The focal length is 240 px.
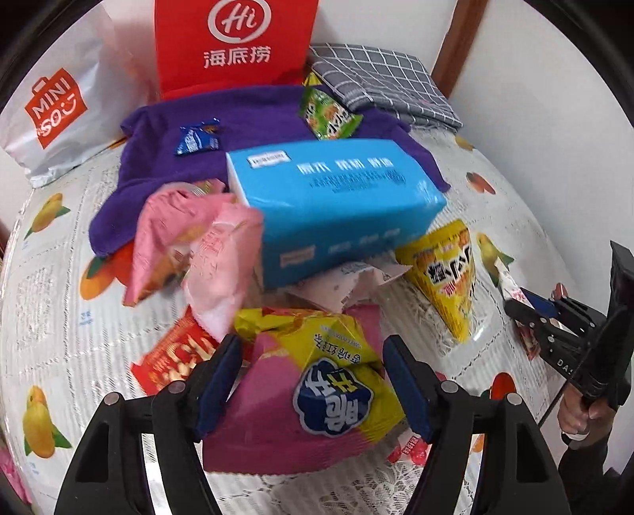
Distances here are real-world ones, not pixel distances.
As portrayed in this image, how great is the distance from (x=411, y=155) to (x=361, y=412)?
0.259 m

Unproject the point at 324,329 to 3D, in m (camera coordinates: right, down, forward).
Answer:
(0.005, 0.023, 0.098)

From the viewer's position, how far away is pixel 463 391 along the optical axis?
66 millimetres

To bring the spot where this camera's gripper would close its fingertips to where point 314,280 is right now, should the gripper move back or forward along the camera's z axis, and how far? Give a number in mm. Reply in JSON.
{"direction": "forward", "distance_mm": 33}

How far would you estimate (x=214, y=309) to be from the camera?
0.390 feet

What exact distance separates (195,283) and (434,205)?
0.570 feet

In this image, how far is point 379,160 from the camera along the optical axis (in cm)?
17.0

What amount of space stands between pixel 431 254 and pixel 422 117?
13.90 inches

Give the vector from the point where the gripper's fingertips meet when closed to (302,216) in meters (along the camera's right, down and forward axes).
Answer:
(-0.005, -0.067, 0.001)

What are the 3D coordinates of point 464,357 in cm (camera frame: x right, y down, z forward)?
(12.5, 6.9, 16.4)

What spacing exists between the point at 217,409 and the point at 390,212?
0.146m

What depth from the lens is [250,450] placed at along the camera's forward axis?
0.073 metres

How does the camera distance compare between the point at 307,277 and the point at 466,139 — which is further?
the point at 466,139

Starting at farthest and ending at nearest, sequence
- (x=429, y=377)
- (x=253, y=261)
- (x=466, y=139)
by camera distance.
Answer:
(x=466, y=139) > (x=253, y=261) > (x=429, y=377)

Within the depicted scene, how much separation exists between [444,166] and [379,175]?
24.5 cm

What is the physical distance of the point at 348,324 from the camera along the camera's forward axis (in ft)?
0.343

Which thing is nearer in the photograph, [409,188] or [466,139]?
[409,188]

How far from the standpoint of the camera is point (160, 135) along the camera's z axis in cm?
23.0

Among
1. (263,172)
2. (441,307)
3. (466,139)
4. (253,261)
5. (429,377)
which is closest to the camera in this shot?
(429,377)

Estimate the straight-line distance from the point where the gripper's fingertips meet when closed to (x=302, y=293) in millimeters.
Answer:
39

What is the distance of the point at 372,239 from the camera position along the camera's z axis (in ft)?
0.560

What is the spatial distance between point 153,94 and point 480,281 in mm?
503

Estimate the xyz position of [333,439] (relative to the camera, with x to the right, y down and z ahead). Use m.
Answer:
(0.009, 0.068, 0.084)

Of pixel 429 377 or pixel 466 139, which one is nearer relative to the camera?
pixel 429 377

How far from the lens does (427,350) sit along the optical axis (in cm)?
16.3

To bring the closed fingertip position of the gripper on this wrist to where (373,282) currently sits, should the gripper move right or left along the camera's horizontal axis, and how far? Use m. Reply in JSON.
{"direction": "right", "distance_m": 0.037}

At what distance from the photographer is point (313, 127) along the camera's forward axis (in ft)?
0.848
